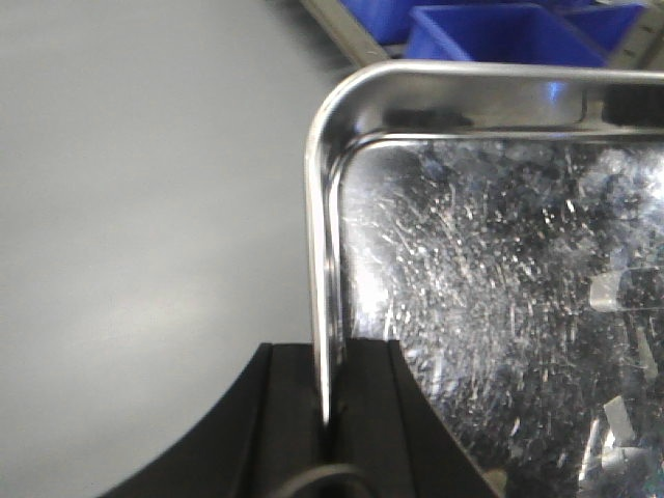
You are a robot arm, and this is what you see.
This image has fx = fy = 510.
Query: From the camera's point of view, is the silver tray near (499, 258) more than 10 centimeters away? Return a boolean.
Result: true
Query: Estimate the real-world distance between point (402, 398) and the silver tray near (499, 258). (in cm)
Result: 7.7
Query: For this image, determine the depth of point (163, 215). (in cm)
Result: 123.0
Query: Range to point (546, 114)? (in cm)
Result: 17.0
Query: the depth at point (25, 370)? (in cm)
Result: 106.6
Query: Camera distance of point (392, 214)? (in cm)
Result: 15.2
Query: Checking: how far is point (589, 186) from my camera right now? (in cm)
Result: 16.8
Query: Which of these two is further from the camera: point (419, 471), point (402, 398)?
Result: point (402, 398)
